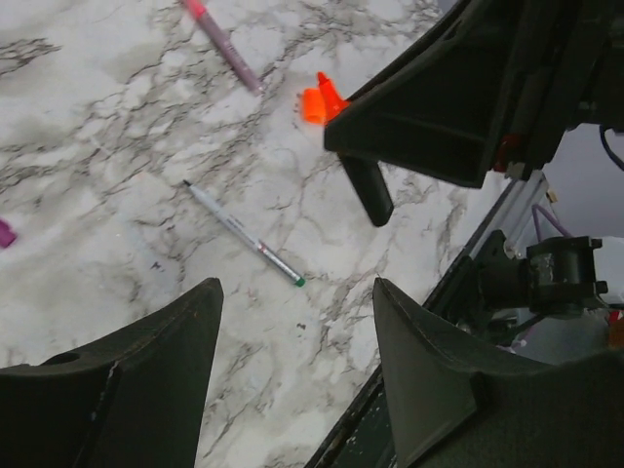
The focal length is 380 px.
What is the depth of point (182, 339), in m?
0.104
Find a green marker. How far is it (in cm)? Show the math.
Pixel: (205, 199)
Opposite edges: (183, 180), (302, 285)
Apparent span = sqrt((302 - 183)^2 + (285 - 180)^2) = 159 px
Real span: about 13.5 cm
Depth = focal length * real span / apparent span = 380 * 13.5 / 159 = 32.3 cm
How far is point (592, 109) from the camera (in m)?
0.146
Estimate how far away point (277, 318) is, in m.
0.335
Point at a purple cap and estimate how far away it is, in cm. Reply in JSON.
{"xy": [7, 236], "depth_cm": 22.7}
